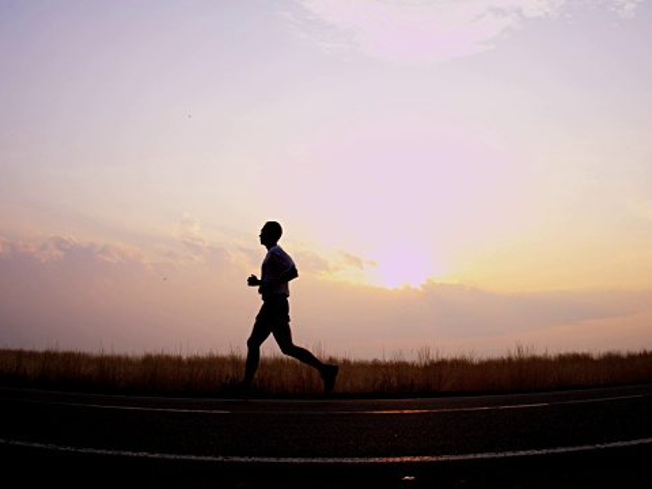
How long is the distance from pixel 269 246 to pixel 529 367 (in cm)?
847

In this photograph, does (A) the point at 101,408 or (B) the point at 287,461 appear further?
(A) the point at 101,408

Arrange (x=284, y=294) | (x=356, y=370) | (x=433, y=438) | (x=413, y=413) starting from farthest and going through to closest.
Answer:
(x=356, y=370), (x=284, y=294), (x=413, y=413), (x=433, y=438)

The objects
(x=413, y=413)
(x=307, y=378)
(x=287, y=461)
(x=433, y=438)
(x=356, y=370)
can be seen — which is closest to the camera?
(x=287, y=461)

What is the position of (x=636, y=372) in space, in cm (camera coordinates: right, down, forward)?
(805, 333, 1588)

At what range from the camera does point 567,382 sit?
44.5ft

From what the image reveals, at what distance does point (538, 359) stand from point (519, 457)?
16.5 meters

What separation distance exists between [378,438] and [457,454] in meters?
0.99

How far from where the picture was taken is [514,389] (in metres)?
12.4

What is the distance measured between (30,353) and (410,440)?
20.2 metres

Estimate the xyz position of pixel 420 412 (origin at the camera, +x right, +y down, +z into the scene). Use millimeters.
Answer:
(1139, 2024, 7498)

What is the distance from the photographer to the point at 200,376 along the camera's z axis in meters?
12.7

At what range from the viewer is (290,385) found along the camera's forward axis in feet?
39.3

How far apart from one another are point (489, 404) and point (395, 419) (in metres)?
2.24

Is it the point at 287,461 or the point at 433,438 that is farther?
the point at 433,438

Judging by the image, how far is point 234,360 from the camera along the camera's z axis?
57.6 ft

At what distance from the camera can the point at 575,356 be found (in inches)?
963

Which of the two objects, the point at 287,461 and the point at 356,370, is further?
the point at 356,370

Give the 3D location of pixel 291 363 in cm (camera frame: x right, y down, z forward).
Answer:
(-99, 343, 1808)

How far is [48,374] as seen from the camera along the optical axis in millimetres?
13517

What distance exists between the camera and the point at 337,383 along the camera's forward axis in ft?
40.3

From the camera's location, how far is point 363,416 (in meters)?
7.14

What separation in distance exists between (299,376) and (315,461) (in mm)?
8216
